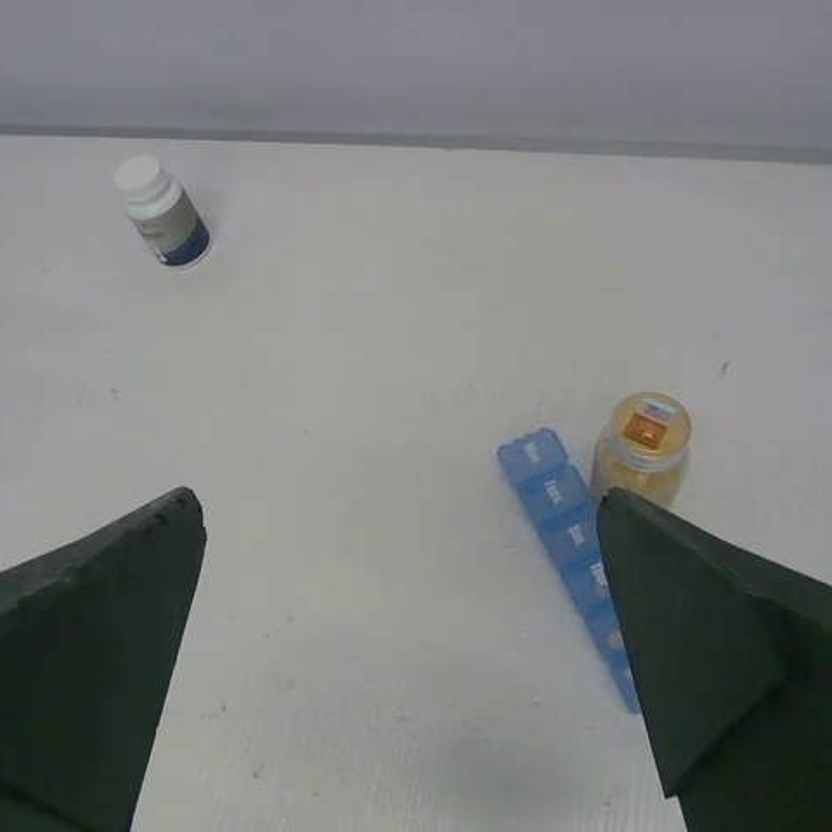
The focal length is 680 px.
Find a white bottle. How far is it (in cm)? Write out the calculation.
Position in the image: (160, 208)
Endpoints: (137, 227), (186, 194)
Size in the image = √((186 - 137)² + (227 - 194)²) = 59 px
Real size ≈ 4.7 cm
Depth = focal length · real size / size in the image = 680 · 4.7 / 59 = 54.2 cm
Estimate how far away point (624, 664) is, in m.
0.37
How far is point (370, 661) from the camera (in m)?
0.40
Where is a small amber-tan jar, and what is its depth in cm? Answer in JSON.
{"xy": [645, 437], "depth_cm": 33.9}
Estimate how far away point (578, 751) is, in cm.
35.8
